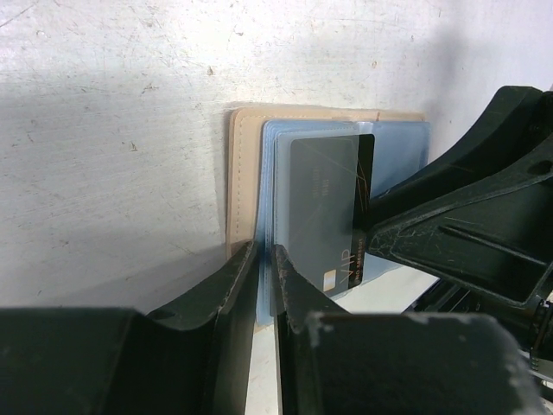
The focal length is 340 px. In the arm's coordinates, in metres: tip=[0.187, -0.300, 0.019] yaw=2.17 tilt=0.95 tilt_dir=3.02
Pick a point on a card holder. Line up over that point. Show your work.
Card holder: pixel (244, 173)
Spot straight below the gripper: (258, 248)
Gap right in the picture ≈ -0.008 m
Gap up in the picture ≈ 0.034 m
Picture right, in the arm's axes = (cos(yaw), sin(yaw)) = (cos(2.17), sin(2.17)) = (-0.564, 0.826)
Picture up, in the arm's axes = (-sin(yaw), cos(yaw)) = (-0.826, -0.564)
Move = gap right × picture right + gap up × picture up = -0.008 × (-0.564, 0.826) + 0.034 × (-0.826, -0.564) = (-0.024, -0.026) m
Target = tip + move = (0.187, -0.300) + (-0.024, -0.026) = (0.163, -0.326) m
Length of the move = √((-0.024)² + (-0.026)²) = 0.035 m
Lined up before the move (within 0.02 m)? 0.035 ≥ 0.02, so no
